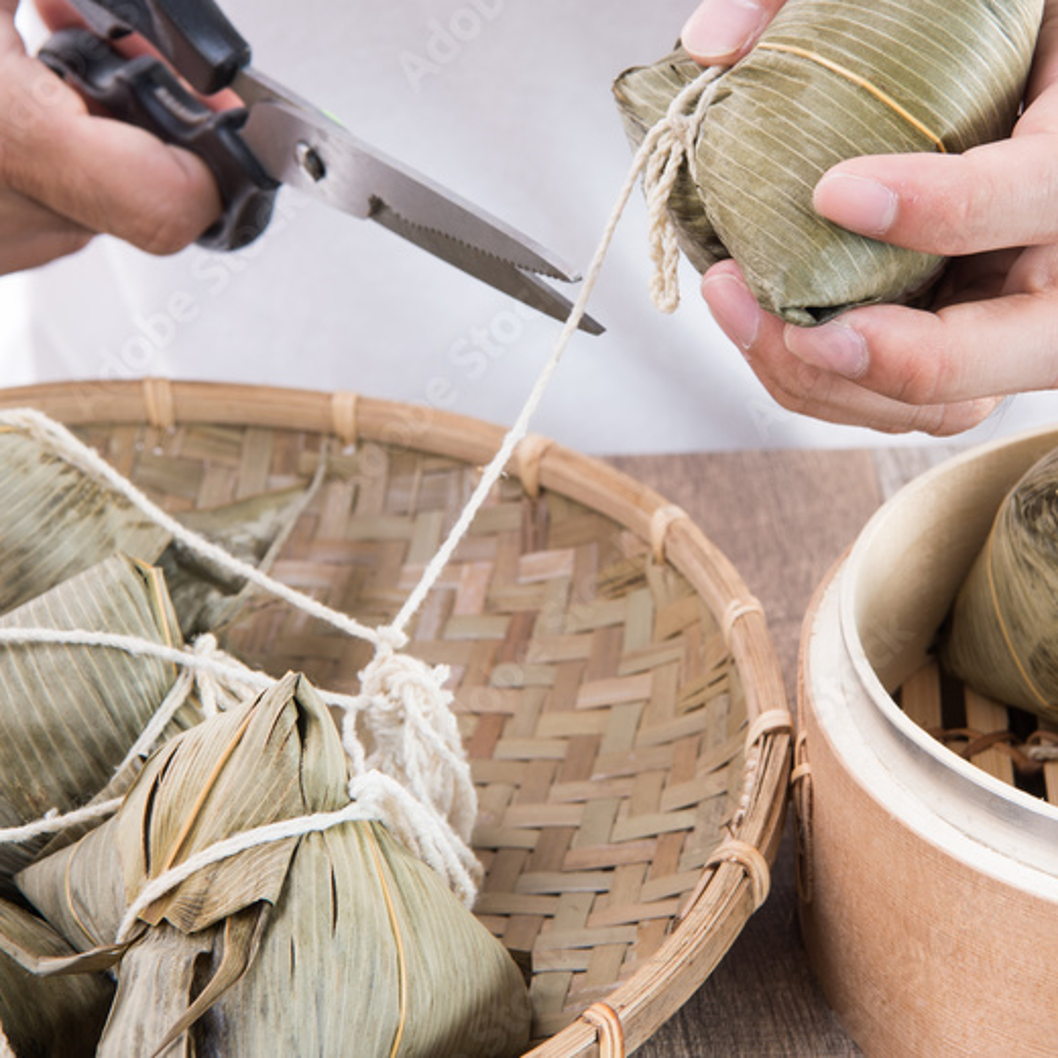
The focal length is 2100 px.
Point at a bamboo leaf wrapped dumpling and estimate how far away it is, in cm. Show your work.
Pixel: (275, 908)
Endpoints: (100, 827), (527, 1030)
Size in the image = √((527 − 100)² + (1030 − 827)²) = 473 px
True size ≈ 9.2 cm
Depth = focal length × true size / size in the image = 2100 × 9.2 / 473 = 40.8 cm
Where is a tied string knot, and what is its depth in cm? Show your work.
Pixel: (416, 761)
Endpoints: (377, 650), (466, 900)
Size in the image = √((466 − 377)² + (900 − 650)²) = 265 px
True size ≈ 5.8 cm
Depth = focal length × true size / size in the image = 2100 × 5.8 / 265 = 46.0 cm
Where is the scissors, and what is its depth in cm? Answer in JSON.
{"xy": [226, 66], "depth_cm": 53.6}
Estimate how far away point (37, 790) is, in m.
0.467
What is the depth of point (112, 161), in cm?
54.3
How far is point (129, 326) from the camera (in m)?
0.773
